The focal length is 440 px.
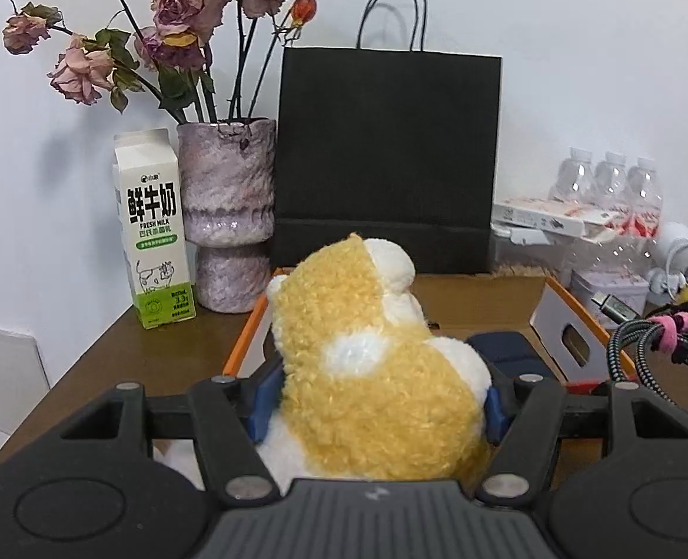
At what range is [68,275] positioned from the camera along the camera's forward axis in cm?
68.6

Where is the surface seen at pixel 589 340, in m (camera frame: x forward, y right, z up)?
(0.383, 0.241, -0.064)

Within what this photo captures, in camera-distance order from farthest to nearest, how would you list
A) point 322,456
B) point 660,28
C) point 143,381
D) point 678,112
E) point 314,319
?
point 678,112 → point 660,28 → point 143,381 → point 314,319 → point 322,456

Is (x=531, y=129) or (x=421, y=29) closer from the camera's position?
(x=421, y=29)

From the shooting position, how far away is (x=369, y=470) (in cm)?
10.0

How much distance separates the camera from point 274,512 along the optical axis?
0.184ft

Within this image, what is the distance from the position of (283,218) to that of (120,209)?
19.6 centimetres

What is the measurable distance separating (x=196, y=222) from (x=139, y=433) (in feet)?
1.501

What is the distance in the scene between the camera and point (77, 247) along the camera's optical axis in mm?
665

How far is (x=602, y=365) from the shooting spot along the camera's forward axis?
35.0 centimetres

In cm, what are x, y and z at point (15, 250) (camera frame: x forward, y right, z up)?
(67.7, -64.3, 4.2)

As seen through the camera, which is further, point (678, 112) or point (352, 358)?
point (678, 112)

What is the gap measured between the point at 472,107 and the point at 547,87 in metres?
0.189

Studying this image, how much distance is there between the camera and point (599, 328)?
367 millimetres

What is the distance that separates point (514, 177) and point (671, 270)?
1.018 feet

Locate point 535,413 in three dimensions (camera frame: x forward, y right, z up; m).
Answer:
(0.083, 0.039, -0.029)

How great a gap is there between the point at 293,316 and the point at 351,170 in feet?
1.237

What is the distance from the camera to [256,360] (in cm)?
36.2

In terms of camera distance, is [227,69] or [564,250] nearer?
[564,250]

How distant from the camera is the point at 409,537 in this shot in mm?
51

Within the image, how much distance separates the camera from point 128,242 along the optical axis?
465mm

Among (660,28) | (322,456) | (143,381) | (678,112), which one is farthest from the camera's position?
(678,112)

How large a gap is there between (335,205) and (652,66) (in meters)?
0.546
